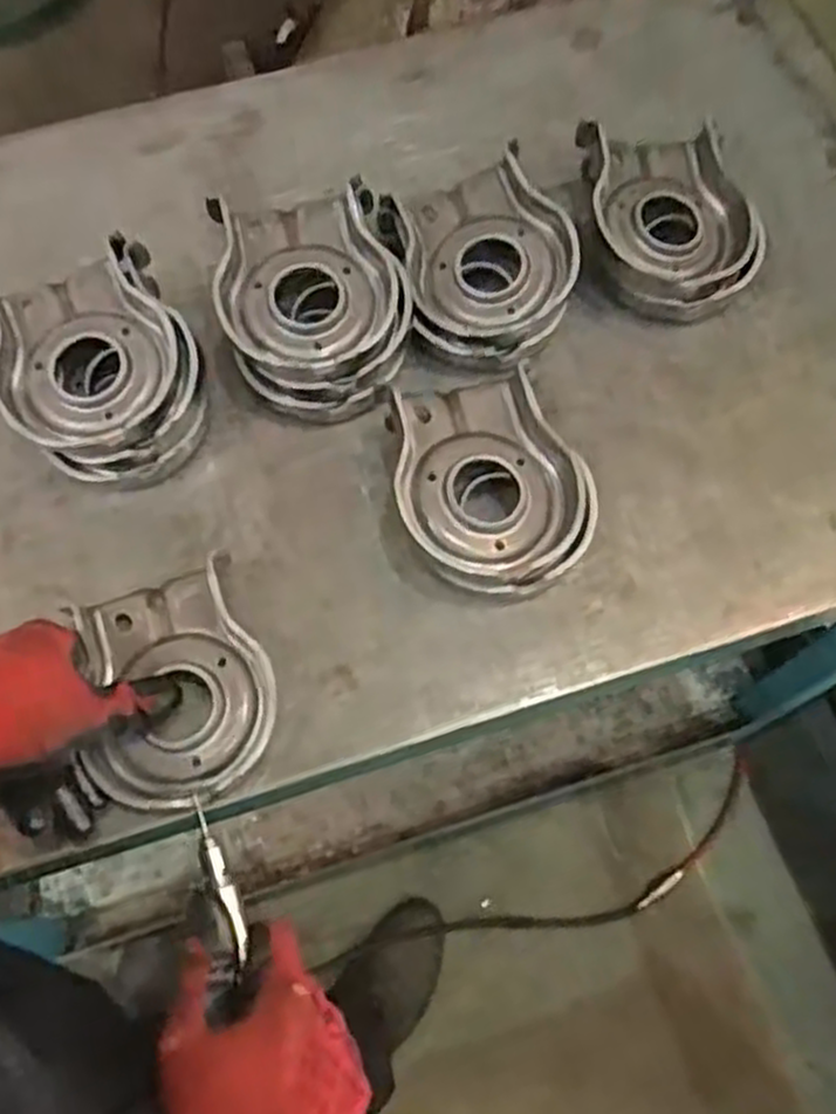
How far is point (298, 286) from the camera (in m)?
0.512
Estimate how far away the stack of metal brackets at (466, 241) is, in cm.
56.0
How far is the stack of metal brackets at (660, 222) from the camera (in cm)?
56.4
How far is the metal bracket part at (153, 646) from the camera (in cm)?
46.6
